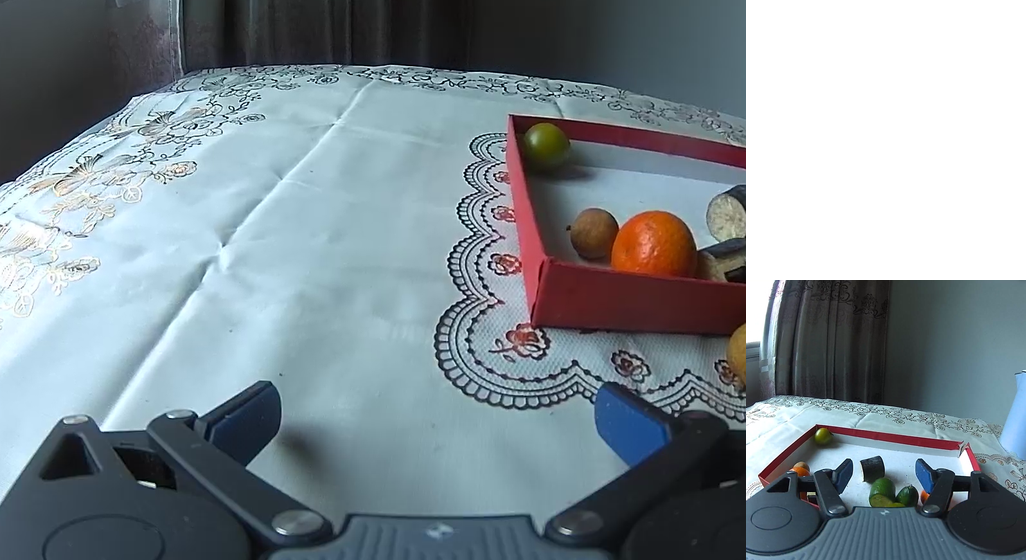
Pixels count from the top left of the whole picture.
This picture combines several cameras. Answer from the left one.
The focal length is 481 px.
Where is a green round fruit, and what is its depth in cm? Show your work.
Location: (544, 144)
Edges: (533, 124), (557, 168)
Size in the image = sqrt((557 - 533)**2 + (168 - 124)**2) = 50 px
Real size ~ 3.4 cm
Distance from the camera = focal length * real size / size in the image = 481 * 3.4 / 50 = 32.7 cm
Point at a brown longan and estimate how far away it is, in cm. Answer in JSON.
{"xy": [594, 232], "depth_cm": 23.1}
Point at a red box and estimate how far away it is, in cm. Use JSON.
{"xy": [678, 300], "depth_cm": 18.4}
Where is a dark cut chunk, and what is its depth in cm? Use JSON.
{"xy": [736, 212], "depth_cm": 25.0}
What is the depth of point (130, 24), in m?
0.545
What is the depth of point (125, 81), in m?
0.591
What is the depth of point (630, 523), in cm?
6.0
